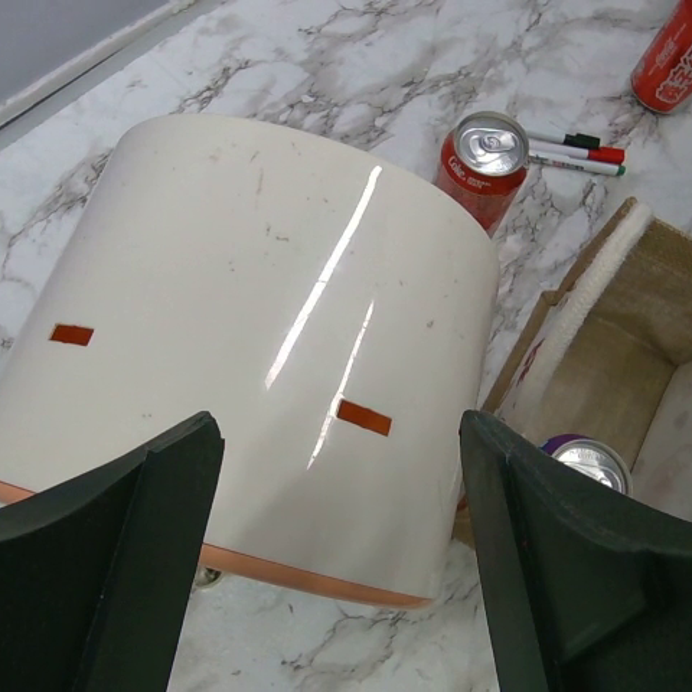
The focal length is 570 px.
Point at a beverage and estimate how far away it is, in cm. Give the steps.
Pixel: (581, 453)
Edge pixels: (552, 437), (628, 477)
Apparent size = √((628 − 552)² + (477 − 437)²) = 86 px
True size ≈ 4.9 cm
Depth = focal length × true size ÷ apparent size = 570 × 4.9 ÷ 86 = 32.5 cm
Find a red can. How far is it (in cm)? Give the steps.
Pixel: (482, 173)
Edge pixels: (442, 143), (518, 187)
Apparent size = √((518 − 442)² + (187 − 143)²) = 88 px
True size ≈ 6.2 cm
Depth = focal length × true size ÷ apparent size = 570 × 6.2 ÷ 88 = 40.2 cm
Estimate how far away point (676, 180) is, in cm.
53.1
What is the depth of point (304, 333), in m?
0.207
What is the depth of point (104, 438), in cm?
19.0
